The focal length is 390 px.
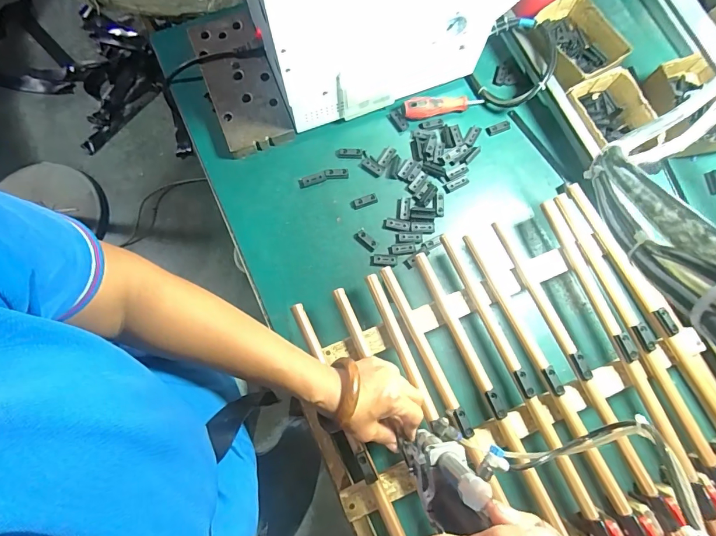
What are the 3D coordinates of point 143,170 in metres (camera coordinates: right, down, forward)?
(-0.848, -0.383, 1.535)

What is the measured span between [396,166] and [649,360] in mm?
430

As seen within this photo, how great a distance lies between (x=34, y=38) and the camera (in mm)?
1721

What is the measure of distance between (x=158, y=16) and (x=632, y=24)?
1.08 m

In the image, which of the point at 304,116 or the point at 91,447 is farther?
the point at 304,116

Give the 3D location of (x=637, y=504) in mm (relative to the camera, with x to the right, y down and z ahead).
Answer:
(332, 282, 463)

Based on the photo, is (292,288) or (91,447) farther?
(292,288)

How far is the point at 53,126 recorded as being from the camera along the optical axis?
1.64 m

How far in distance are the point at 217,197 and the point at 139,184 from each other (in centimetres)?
113.1

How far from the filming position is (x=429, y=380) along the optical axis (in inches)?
19.49

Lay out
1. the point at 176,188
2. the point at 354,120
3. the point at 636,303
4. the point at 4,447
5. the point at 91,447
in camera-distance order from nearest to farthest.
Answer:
1. the point at 4,447
2. the point at 91,447
3. the point at 636,303
4. the point at 354,120
5. the point at 176,188

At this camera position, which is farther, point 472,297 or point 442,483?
point 472,297

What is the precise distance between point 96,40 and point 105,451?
212.1 centimetres

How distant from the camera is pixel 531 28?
1.932ft

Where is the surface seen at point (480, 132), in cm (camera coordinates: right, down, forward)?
(19.5, -21.5, 61.7)

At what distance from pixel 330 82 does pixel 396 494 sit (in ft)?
1.73

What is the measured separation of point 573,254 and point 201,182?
1355 millimetres

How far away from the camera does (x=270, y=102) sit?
607 millimetres

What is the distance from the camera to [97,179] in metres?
1.53

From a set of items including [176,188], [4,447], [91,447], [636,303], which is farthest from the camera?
[176,188]

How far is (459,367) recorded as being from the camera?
54.4 cm

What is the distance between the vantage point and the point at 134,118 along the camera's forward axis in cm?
158.5

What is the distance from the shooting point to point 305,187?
0.60 metres
